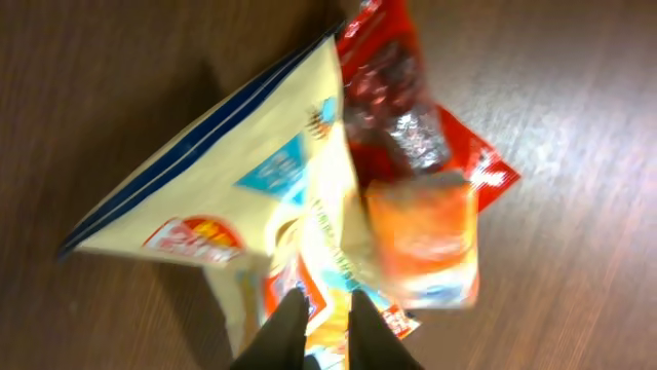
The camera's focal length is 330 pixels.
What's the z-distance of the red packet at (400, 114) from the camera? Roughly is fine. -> About 19 cm from the camera.
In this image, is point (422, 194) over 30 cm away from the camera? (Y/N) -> N
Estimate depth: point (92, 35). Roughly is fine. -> About 20 cm from the camera.
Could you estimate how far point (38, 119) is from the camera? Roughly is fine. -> 20 cm.
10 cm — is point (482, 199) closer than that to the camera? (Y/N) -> N
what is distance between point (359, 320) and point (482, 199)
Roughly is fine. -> Roughly 18 cm.
